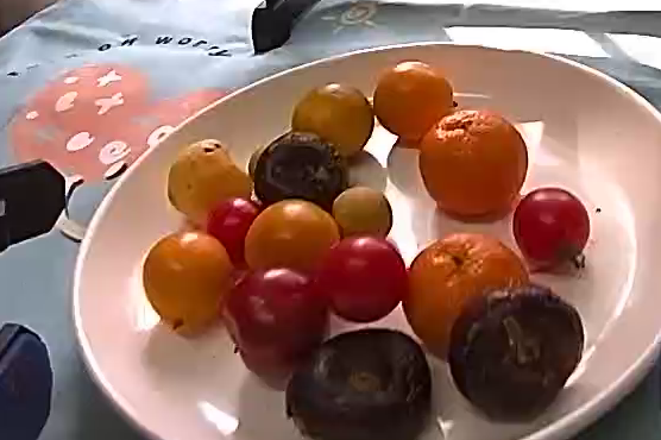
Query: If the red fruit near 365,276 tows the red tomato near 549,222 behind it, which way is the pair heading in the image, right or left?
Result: Left.
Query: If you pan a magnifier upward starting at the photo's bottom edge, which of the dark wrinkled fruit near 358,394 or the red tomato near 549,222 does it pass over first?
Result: The dark wrinkled fruit.
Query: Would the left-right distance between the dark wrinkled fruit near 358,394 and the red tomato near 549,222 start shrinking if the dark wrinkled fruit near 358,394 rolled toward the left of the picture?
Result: No.
